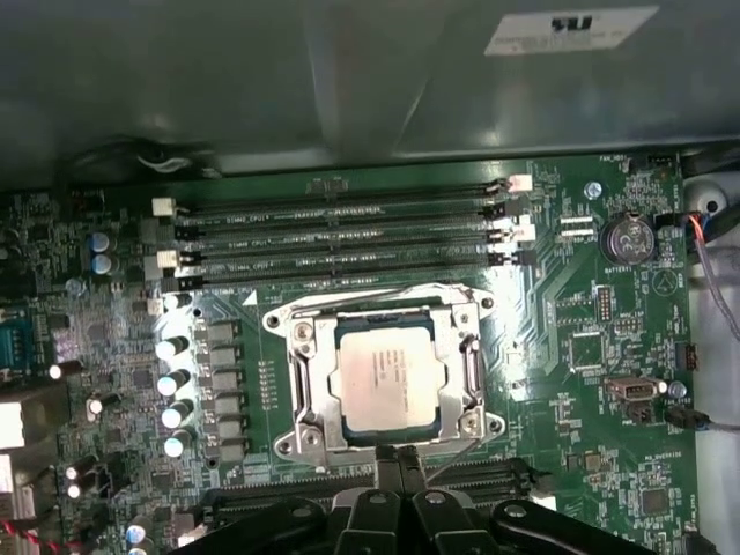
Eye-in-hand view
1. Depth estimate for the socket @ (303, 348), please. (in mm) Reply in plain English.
It's roughly 194 millimeters from the lens.
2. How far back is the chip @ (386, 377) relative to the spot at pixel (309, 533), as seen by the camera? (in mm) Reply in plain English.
That's about 95 millimeters.
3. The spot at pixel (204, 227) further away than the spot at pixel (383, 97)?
yes
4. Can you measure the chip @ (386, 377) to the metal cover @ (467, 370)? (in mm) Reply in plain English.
About 35 millimeters apart.
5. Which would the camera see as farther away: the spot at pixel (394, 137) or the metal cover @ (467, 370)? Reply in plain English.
The metal cover @ (467, 370) is more distant.
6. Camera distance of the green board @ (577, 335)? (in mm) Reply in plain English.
205 millimeters.
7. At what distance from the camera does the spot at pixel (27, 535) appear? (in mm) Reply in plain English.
177 millimeters from the camera.
